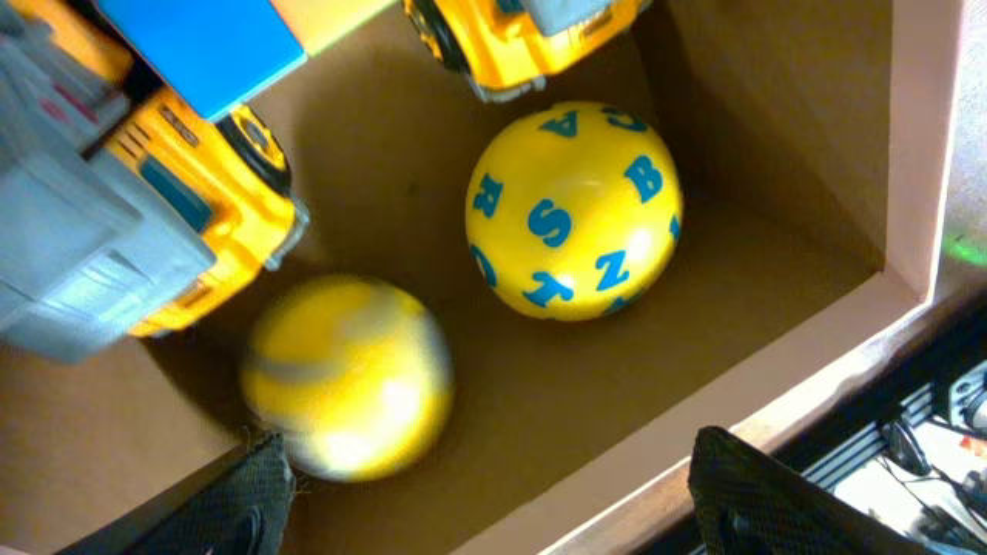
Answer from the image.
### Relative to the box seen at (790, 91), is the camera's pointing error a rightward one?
no

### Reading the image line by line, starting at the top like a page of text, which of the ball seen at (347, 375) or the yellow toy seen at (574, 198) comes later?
the ball

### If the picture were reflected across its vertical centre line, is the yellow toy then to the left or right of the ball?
left

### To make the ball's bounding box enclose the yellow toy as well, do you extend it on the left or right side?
right

